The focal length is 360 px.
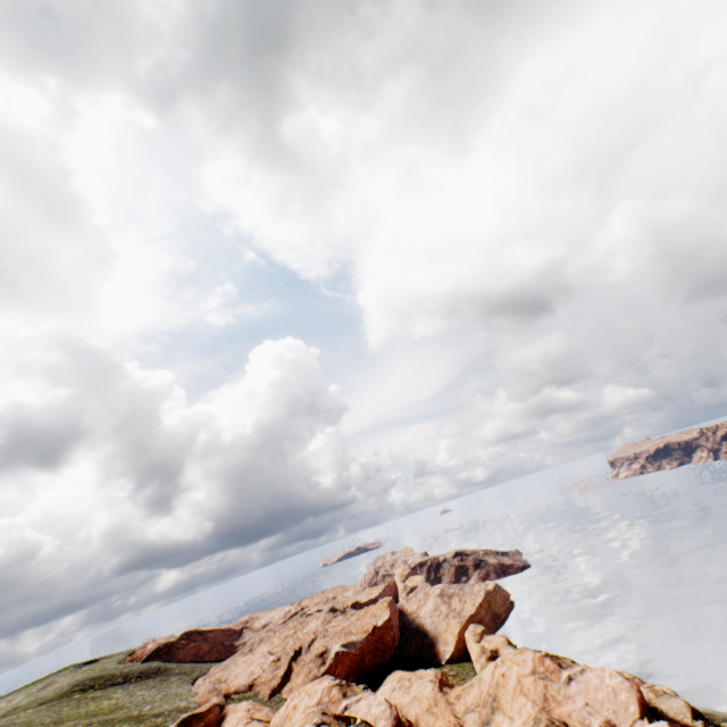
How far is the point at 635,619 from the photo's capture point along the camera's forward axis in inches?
2486

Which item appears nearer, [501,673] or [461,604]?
[501,673]

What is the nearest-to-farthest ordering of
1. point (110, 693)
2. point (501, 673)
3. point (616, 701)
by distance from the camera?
point (616, 701), point (501, 673), point (110, 693)

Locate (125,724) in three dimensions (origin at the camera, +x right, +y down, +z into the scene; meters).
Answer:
(-32.71, 49.58, 49.97)

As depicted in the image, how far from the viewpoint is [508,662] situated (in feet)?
147

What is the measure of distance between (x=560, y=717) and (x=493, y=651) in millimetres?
27484

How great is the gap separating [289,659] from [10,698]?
5993 cm

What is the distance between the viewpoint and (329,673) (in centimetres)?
5756

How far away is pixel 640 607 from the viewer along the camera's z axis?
66625 millimetres

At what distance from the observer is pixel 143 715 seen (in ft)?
174

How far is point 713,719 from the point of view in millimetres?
38094

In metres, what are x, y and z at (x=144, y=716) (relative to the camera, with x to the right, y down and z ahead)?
(-31.60, 50.97, 52.53)

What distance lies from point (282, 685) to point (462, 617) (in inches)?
1406

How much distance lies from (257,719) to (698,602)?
72.3 meters

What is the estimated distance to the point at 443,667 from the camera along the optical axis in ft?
210

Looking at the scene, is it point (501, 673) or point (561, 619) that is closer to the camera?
point (501, 673)

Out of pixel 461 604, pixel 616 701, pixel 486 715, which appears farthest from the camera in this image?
pixel 461 604

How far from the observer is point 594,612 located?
7000 cm

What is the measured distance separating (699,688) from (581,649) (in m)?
18.3

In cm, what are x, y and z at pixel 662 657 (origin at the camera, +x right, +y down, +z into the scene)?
(4254, 4173, 5166)

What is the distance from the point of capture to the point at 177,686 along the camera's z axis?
6525 cm

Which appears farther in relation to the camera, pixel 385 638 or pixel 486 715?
pixel 385 638

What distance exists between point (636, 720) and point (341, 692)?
30.6 m
